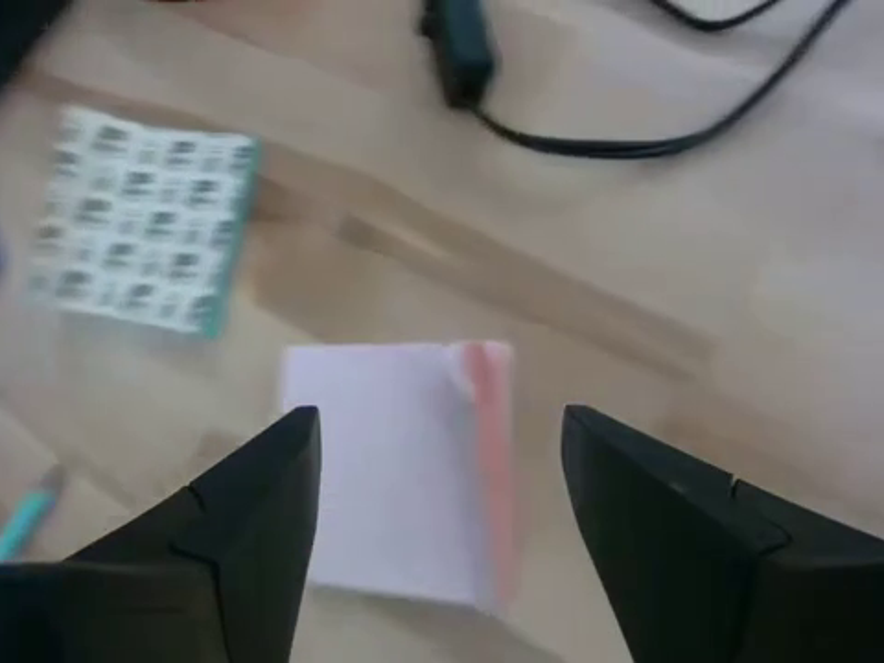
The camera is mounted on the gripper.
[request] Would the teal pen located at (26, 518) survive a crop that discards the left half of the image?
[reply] No.
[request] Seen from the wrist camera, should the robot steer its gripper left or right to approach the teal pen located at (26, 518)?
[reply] Left.
